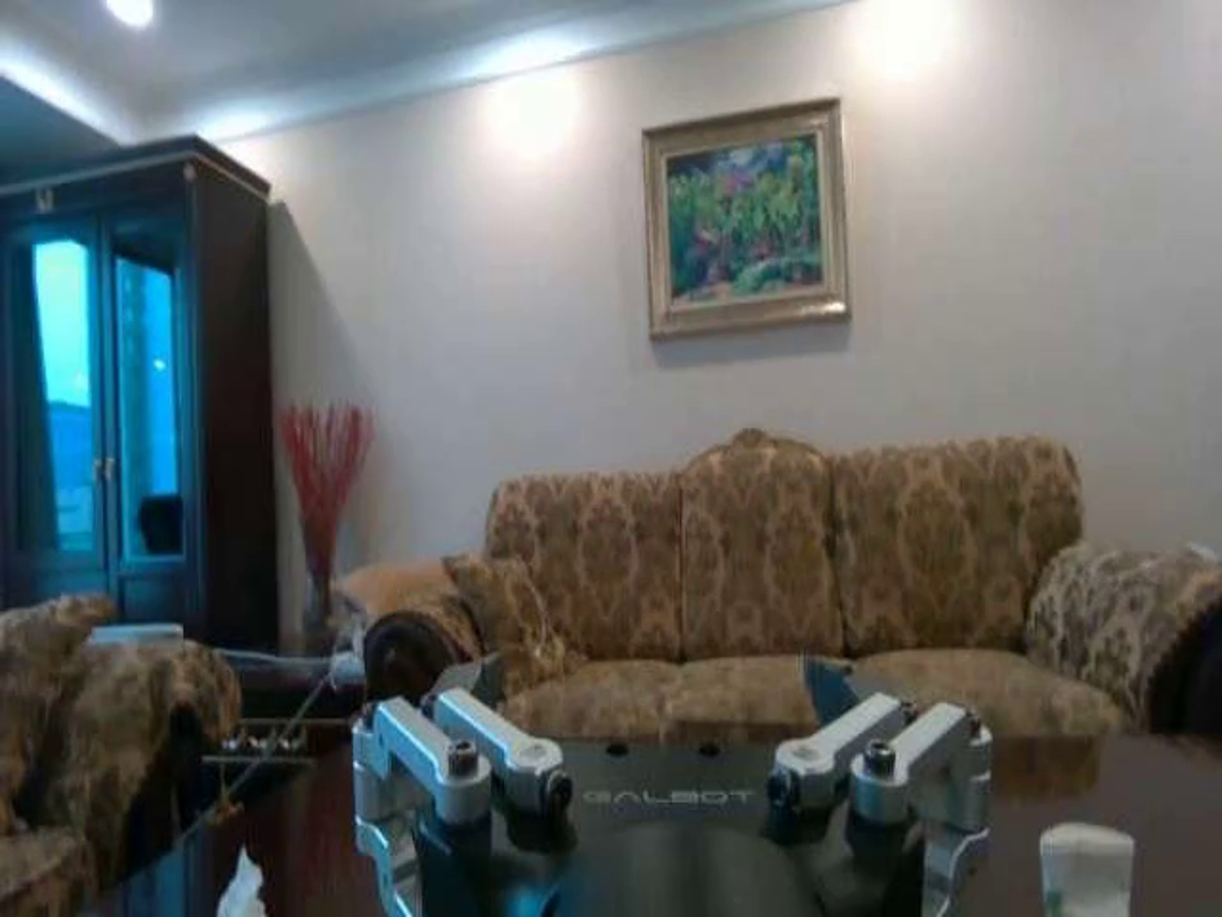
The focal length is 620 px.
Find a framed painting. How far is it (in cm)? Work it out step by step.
Location: (745, 190)
Edge pixels: (647, 223), (843, 214)
Size in pixels = √((843 - 647)² + (223 - 214)²) = 196 px
Actual size ≈ 76.0 cm
Depth = focal length × actual size / size in pixels = 620 × 76.0 / 196 = 240.4 cm
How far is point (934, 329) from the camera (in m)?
2.31
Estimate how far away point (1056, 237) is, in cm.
223.3
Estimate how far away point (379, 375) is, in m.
2.77
